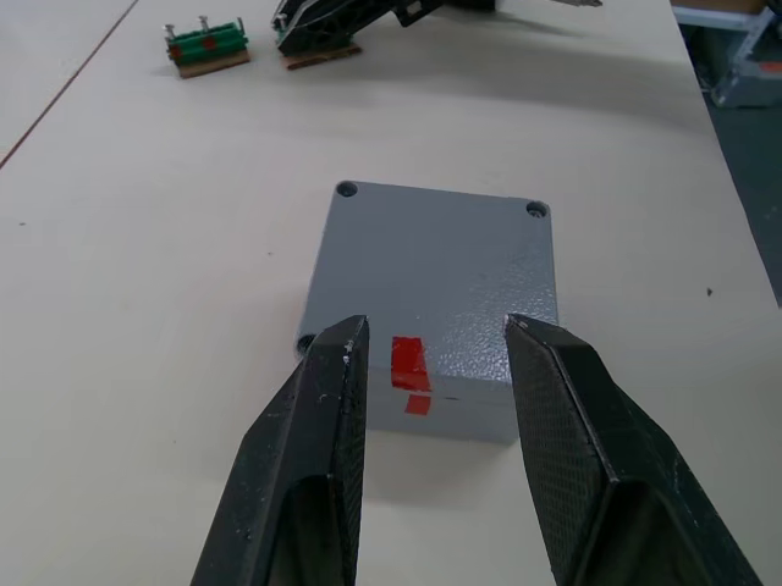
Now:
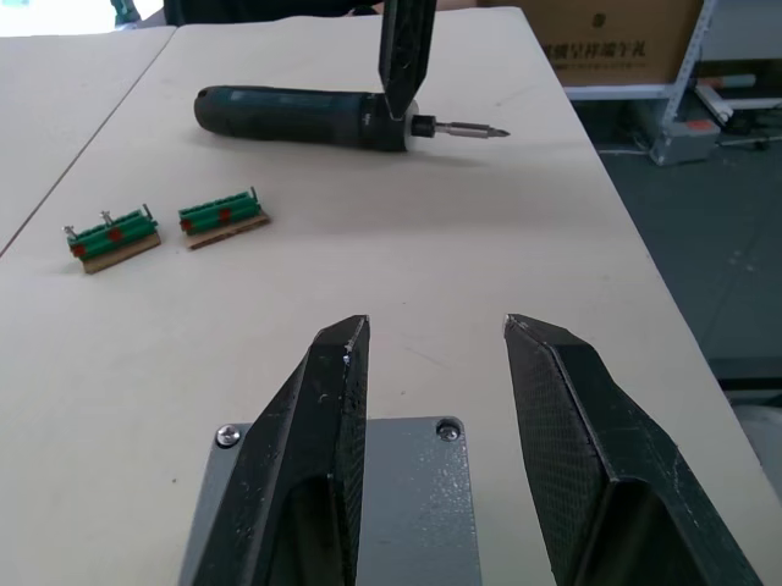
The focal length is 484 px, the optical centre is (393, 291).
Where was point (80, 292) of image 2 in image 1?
[175, 93]
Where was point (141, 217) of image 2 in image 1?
[234, 30]
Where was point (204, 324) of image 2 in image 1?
[295, 135]
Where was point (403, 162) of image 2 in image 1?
[491, 20]
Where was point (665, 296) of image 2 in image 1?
[728, 174]
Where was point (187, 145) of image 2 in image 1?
out of view
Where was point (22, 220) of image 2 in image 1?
[113, 22]
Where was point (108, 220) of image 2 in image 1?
[204, 26]
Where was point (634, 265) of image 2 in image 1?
[704, 145]
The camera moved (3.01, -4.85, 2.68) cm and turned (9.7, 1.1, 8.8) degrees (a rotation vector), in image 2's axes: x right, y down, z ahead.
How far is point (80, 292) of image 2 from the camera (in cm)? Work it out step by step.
In image 1: (175, 93)
Lens distortion: small
Corrected for the turn = (175, 93) rotated by (-9.7, -1.1, -8.8) degrees = (154, 216)
Parallax in y = 216 - 292 = -76 px
Pixels from centre = 216 - 291 = -75 px
Depth = (focal length · move down - pixels from centre · move ahead) / parallax = (484 · (-4.85) - (-75) · 2.68) / (-76) = (-2347.4 - (-201)) / (-76) = -2146.4 / (-76) = 28.2 cm
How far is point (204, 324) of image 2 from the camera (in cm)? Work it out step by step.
In image 1: (295, 135)
Lens distortion: small
Corrected for the turn = (295, 135) rotated by (-9.7, -1.1, -8.8) degrees = (273, 238)
Parallax in y = 238 - 324 = -86 px
Pixels from centre = 238 - 291 = -53 px
Depth = (focal length · move down - pixels from centre · move ahead) / parallax = (484 · (-4.85) - (-53) · 2.68) / (-86) = (-2347.4 - (-142.04)) / (-86) = -2205.36 / (-86) = 25.6 cm
